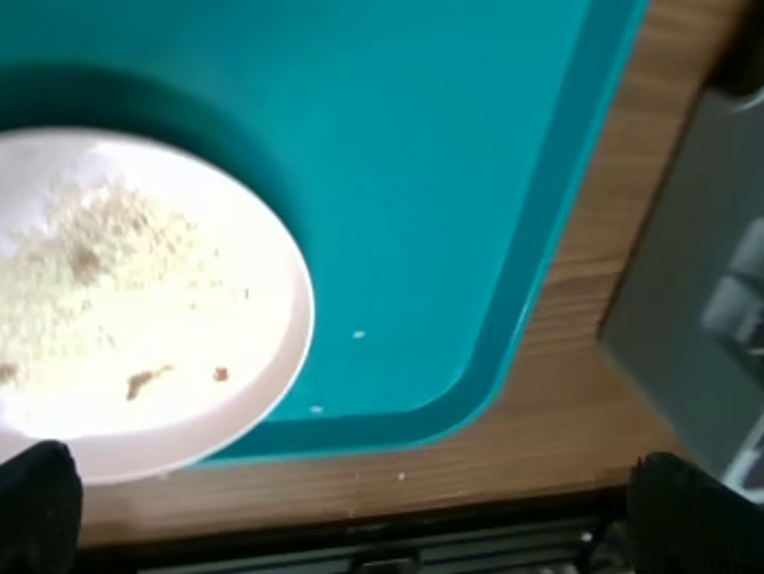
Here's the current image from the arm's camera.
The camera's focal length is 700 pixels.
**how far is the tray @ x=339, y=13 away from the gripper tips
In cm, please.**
Roughly 19.2 cm.

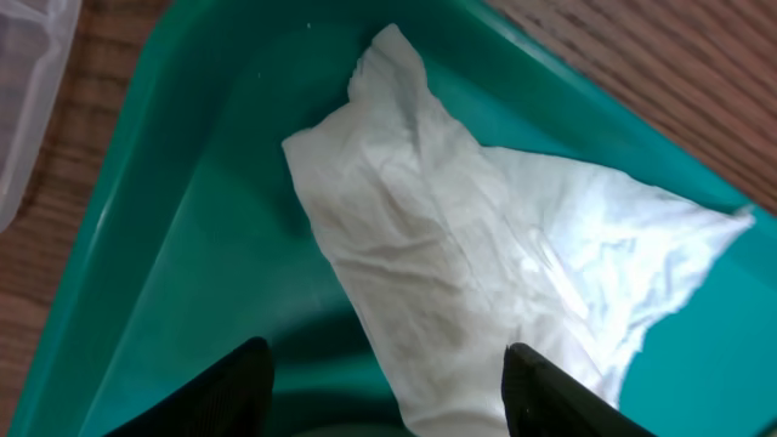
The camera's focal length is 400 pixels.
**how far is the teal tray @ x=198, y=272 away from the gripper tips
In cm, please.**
Roughly 6.5 cm.

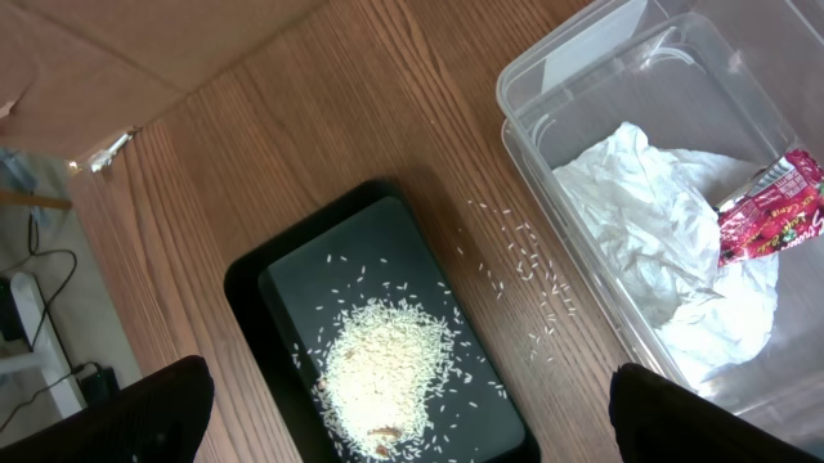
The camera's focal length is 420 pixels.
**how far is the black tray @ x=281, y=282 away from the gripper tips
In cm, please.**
Roughly 34.0 cm.

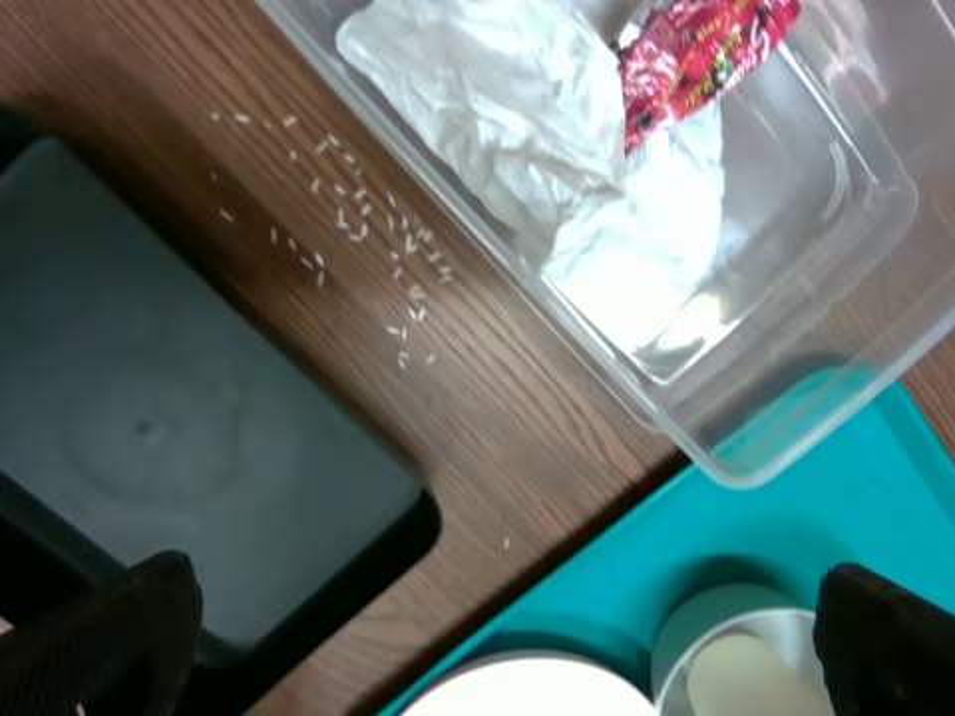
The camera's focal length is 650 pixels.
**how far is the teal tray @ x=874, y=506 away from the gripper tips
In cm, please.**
Roughly 37.3 cm.

